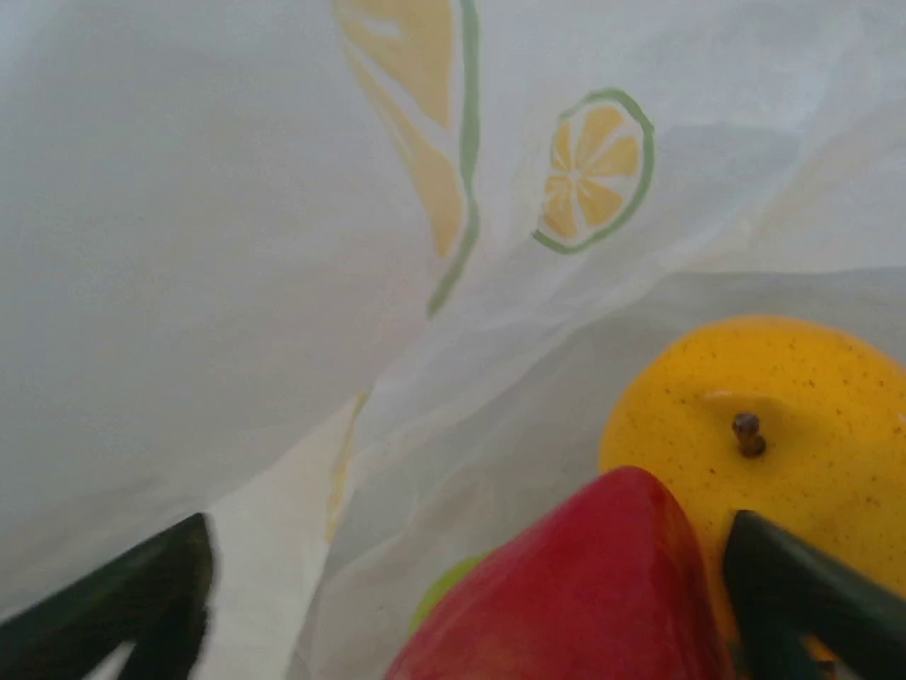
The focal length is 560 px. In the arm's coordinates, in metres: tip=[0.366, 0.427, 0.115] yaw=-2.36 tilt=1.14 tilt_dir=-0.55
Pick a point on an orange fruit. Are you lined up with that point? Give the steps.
Orange fruit: at (772, 411)
Where the gripper would land, going straight down: (624, 628)
Offset right in the picture: about 0.054 m
Offset up in the picture: about 0.029 m
Picture right, in the arm's axes = (cos(yaw), sin(yaw)) = (cos(-2.36), sin(-2.36)) = (-0.710, -0.704)
Picture up, in the arm's axes = (-sin(yaw), cos(yaw)) = (0.704, -0.710)
Move = offset right * picture right + offset up * picture up = 0.054 * (-0.710, -0.704) + 0.029 * (0.704, -0.710) = (-0.018, -0.059) m
New position = tip + move = (0.366, 0.427) + (-0.018, -0.059) = (0.348, 0.368) m
Length of the move = sqrt((-0.018)^2 + (-0.059)^2) = 0.062 m
Lined up (within 0.02 m)? 0.062 >= 0.02, so no
